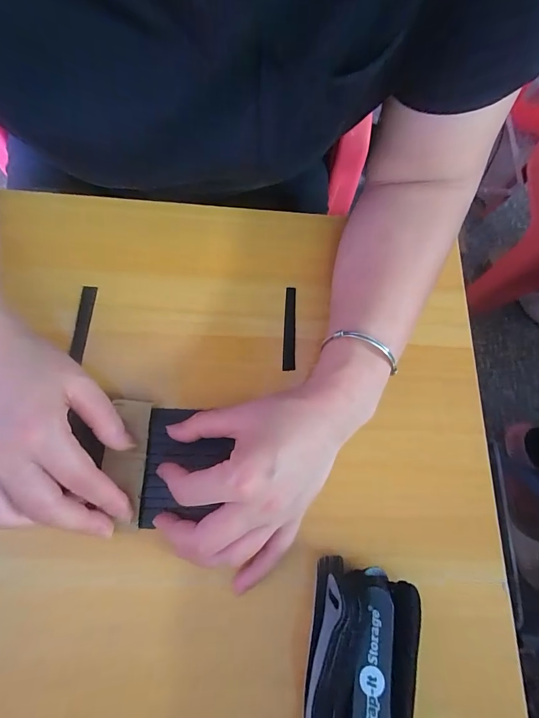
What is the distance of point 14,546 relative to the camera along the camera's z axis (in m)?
0.30

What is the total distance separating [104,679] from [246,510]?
0.20 metres

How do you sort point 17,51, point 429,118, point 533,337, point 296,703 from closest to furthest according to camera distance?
point 17,51 < point 429,118 < point 296,703 < point 533,337

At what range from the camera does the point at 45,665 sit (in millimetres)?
271

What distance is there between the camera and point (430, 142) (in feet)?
0.80

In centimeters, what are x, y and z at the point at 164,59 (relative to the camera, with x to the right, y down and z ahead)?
(-5.6, -16.1, 19.5)

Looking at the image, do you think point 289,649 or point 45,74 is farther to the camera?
point 289,649

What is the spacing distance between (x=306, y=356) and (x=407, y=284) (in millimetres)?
92

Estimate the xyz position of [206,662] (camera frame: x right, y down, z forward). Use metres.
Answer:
(-0.049, 0.236, 0.279)

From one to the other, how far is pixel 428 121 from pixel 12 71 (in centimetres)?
24.4

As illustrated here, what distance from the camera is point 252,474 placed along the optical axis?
20.4 cm

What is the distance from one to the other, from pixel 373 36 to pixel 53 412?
0.26 metres

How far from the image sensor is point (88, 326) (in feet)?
0.93

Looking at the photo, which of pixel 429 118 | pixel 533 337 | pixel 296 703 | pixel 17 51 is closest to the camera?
pixel 17 51

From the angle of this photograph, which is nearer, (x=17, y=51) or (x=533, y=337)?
(x=17, y=51)

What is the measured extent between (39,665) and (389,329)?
14.15 inches

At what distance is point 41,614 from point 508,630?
0.35 meters

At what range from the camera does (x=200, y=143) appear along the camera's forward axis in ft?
0.76

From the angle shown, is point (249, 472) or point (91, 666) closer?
point (249, 472)

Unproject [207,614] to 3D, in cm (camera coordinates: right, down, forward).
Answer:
(-5.0, 20.9, 29.3)

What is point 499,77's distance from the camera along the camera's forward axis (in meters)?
0.21

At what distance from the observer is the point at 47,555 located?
30.6cm

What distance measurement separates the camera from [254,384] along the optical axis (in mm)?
281
